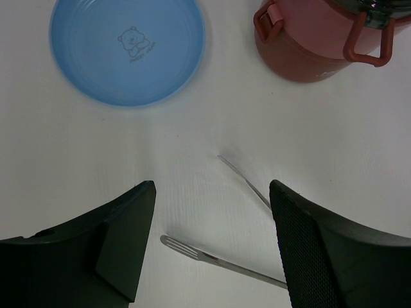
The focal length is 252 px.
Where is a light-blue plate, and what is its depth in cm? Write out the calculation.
Pixel: (128, 51)
Endpoints: (53, 53), (202, 53)
Size in the image = 202 - 53 = 149 px
Real size: about 19.1 cm
Depth = focal length * real size / size in the image = 252 * 19.1 / 149 = 32.3 cm
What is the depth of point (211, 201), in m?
0.34
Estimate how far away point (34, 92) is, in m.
0.34
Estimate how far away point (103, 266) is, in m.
0.08
